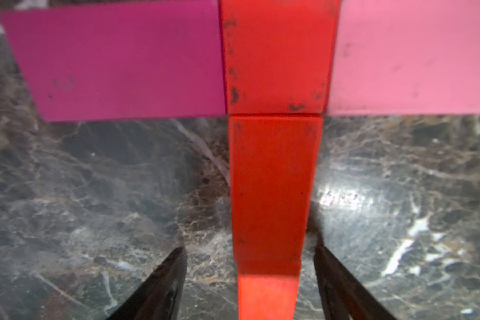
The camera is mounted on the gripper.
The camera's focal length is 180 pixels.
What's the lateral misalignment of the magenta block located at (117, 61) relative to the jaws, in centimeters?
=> Left 3.7 cm
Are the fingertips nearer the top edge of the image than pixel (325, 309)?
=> Yes
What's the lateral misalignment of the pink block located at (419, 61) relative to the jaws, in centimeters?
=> Right 4.6 cm
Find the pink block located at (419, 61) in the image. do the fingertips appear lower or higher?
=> Lower
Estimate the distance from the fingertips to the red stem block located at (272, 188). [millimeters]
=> 51 mm
